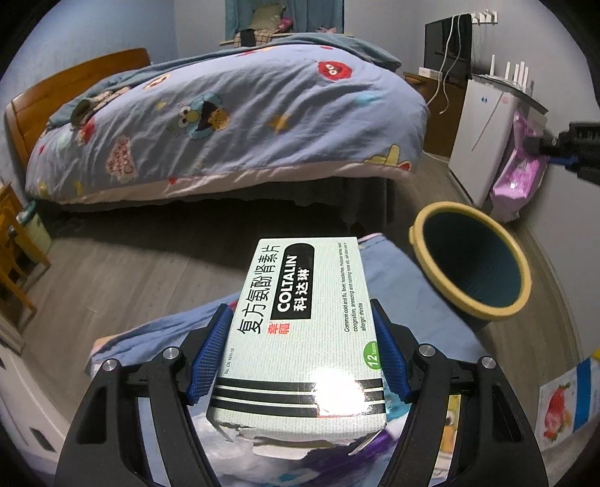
**Question:** Which one is more in the foreground, the spot at pixel (x=109, y=257) or the spot at pixel (x=422, y=322)?
A. the spot at pixel (x=422, y=322)
B. the spot at pixel (x=109, y=257)
**Answer:** A. the spot at pixel (x=422, y=322)

**Question:** Estimate depth: the bin at (x=472, y=262).
A. 8 inches
B. 17 inches
**Answer:** B. 17 inches

**Question:** distance from camera to the pale green Coltalin medicine box at (x=303, y=321)?
A. 4 inches
B. 2 inches
C. 17 inches
D. 8 inches
**Answer:** A. 4 inches

**Question:** Find the depth of the blue cartoon blanket at (x=419, y=299).
A. 6 inches
B. 11 inches
**Answer:** B. 11 inches

**Question:** Distance between the blue cartoon blanket at (x=419, y=299) and the spot at pixel (x=236, y=432) please
A. 6 inches
B. 16 inches
C. 11 inches
D. 8 inches
**Answer:** C. 11 inches

**Question:** What's the spatial distance between the bin at (x=472, y=262) and the blue cartoon quilt at (x=233, y=120)?
A. 43 inches
B. 25 inches
C. 125 inches
D. 73 inches
**Answer:** B. 25 inches

